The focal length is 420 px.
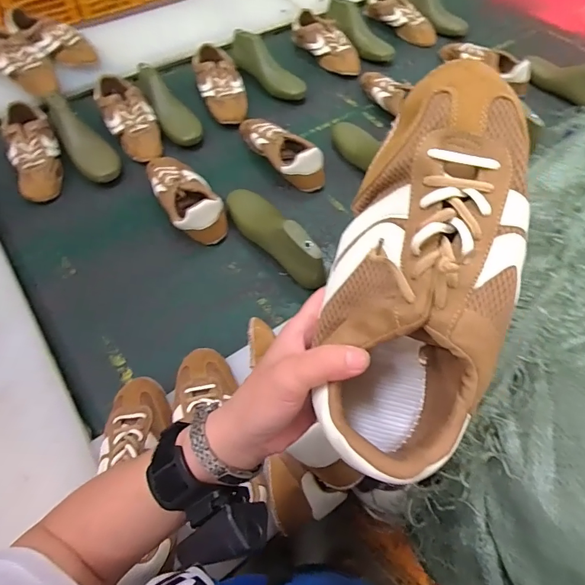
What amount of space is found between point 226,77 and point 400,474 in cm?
108.7

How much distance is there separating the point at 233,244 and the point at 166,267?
0.14 m

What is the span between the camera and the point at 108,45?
3.523 feet

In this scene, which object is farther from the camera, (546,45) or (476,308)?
(546,45)

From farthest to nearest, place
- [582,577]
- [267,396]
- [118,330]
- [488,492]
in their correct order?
1. [118,330]
2. [488,492]
3. [582,577]
4. [267,396]

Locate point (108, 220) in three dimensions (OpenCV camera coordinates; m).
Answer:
(-0.389, -0.152, 0.892)

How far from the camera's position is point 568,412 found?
0.32 m

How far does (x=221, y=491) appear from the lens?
11.59 inches

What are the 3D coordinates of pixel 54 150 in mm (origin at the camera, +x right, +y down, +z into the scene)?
(-515, -307, 913)

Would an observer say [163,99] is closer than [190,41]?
Yes

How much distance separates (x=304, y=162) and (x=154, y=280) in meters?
0.39

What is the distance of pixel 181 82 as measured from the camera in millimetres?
1047

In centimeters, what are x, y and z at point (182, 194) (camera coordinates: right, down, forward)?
(-21.6, -19.3, 83.3)

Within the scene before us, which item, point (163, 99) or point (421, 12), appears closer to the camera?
point (163, 99)

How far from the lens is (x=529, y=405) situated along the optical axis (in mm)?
343

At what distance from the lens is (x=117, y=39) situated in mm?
1091

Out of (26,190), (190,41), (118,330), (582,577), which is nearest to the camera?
(582,577)

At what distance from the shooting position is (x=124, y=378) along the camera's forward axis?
2.237 ft

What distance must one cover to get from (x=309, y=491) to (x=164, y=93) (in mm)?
941

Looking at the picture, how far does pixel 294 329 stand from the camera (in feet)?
0.92

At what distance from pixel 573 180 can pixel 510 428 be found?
0.23 metres

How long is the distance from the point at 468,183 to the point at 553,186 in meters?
0.20

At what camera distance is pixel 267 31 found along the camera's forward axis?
1.27m
